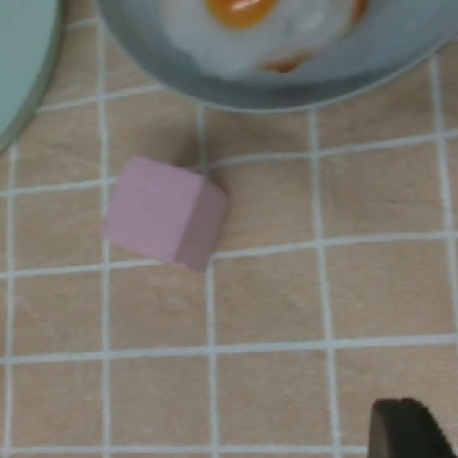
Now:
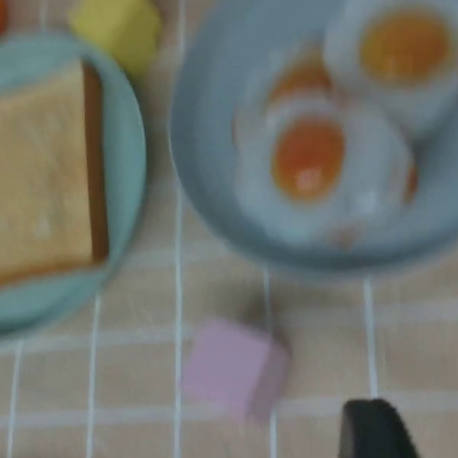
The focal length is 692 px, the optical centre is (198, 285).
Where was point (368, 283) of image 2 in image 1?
[313, 118]
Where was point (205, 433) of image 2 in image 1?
[135, 287]
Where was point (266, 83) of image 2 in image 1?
out of view
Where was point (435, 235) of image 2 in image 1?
[388, 59]
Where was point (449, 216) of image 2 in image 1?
[404, 37]
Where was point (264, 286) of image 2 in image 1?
[198, 125]
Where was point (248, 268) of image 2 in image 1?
[181, 105]
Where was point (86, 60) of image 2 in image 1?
out of view
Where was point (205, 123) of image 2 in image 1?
out of view
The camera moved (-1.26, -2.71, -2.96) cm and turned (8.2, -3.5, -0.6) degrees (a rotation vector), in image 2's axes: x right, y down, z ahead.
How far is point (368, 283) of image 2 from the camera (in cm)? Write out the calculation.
Same point in image 1: (313, 118)
Lens distortion: small
Without the rotation = (313, 118) rotated by (-8.2, 3.5, 0.6) degrees = (355, 220)
Parallax in y = 220 - 283 = -63 px
Pixels from centre = 220 - 285 = -65 px
Depth = (focal length × move down - pixels from centre × move ahead) / parallax = (692 × (-2.71) - (-65) × (-2.96)) / (-63) = (-1875.32 - 192.4) / (-63) = -2067.72 / (-63) = 32.8 cm
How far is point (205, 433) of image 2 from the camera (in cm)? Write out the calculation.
Same point in image 1: (135, 287)
Lens distortion: small
Without the rotation = (135, 287) rotated by (-8.2, 3.5, 0.6) degrees = (177, 386)
Parallax in y = 386 - 433 = -47 px
Pixels from centre = 386 - 285 = 101 px
Depth = (focal length × move down - pixels from centre × move ahead) / parallax = (692 × (-2.71) - 101 × (-2.96)) / (-47) = (-1875.32 - (-298.96)) / (-47) = -1576.36 / (-47) = 33.5 cm
